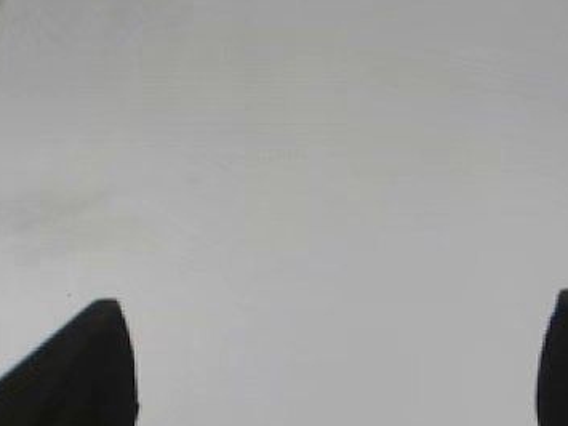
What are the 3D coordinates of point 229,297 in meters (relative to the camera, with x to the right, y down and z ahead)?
(-0.022, 0.034, 0.322)

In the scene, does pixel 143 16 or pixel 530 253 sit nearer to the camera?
pixel 530 253

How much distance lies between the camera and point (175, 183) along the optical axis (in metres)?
0.34

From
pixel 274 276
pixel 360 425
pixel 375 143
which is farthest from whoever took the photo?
pixel 375 143

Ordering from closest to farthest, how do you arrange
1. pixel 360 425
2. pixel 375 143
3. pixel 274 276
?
pixel 360 425 → pixel 274 276 → pixel 375 143

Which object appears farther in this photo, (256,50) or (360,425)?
(256,50)

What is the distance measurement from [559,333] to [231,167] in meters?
0.25

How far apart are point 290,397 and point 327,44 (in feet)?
0.55

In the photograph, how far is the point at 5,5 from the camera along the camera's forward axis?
37.8 cm

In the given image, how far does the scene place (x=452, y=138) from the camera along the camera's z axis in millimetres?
356

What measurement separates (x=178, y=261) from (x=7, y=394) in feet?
0.77

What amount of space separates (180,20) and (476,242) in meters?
0.17

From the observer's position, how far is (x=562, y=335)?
0.351 ft

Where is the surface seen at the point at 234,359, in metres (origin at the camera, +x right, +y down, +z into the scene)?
(-0.019, 0.057, 0.312)

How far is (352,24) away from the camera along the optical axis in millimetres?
381

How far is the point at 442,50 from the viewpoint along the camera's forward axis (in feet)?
1.23

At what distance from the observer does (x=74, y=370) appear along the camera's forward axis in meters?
0.10

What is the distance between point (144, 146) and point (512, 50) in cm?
18.2

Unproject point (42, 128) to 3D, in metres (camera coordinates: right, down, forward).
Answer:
(-0.104, -0.037, 0.352)

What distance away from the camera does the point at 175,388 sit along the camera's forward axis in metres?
0.31

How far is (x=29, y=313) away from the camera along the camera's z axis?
1.045 feet

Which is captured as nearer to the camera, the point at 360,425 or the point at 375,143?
the point at 360,425
